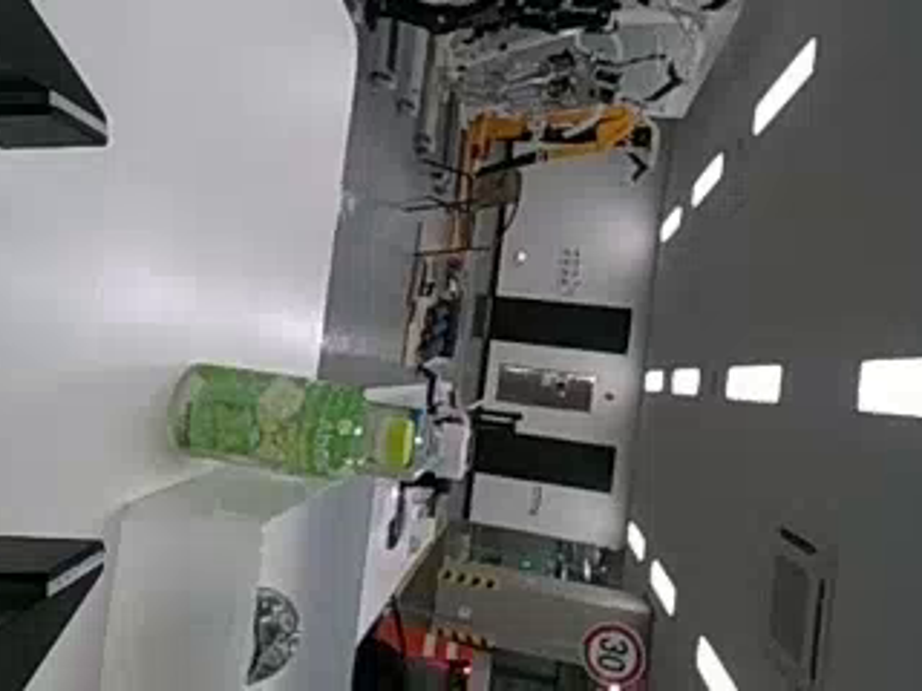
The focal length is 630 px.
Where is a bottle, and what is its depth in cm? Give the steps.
Location: (295, 424)
Opposite edges: (291, 473), (306, 377)
Span in the image = √((306 - 291)² + (473 - 377)²) = 97 px
Actual span ≈ 6.2 cm
Depth = focal length × actual span / span in the image = 630 × 6.2 / 97 = 40.3 cm
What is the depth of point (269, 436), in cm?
38.5
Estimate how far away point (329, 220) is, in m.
0.658
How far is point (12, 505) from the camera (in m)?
0.287
